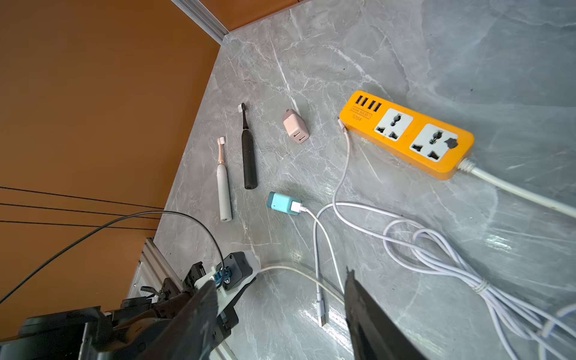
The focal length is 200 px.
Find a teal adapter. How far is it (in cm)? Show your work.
Pixel: (279, 201)
Endpoints: (267, 198), (300, 208)
Size in the image = sqrt((300 - 267)**2 + (208 - 198)**2) = 34 px
Physical size ~ 6.2 cm
Depth = focal length * physical size / size in the image = 200 * 6.2 / 34 = 36.5 cm
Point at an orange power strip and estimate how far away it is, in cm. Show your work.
Pixel: (429, 143)
Endpoints: (347, 102), (462, 159)
Size in the image = sqrt((462 - 347)**2 + (159 - 102)**2) = 128 px
Physical size ~ 15.7 cm
Depth = focal length * physical size / size in the image = 200 * 15.7 / 128 = 24.5 cm
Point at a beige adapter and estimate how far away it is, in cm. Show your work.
Pixel: (295, 125)
Endpoints: (287, 109), (302, 141)
Size in the image = sqrt((302 - 287)**2 + (141 - 109)**2) = 35 px
Physical size ~ 6.1 cm
Depth = focal length * physical size / size in the image = 200 * 6.1 / 35 = 34.9 cm
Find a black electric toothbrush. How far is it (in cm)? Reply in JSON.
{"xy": [250, 183], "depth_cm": 42.0}
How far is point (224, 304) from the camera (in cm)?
26.6
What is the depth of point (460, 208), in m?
0.227
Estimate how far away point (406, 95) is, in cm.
29.1
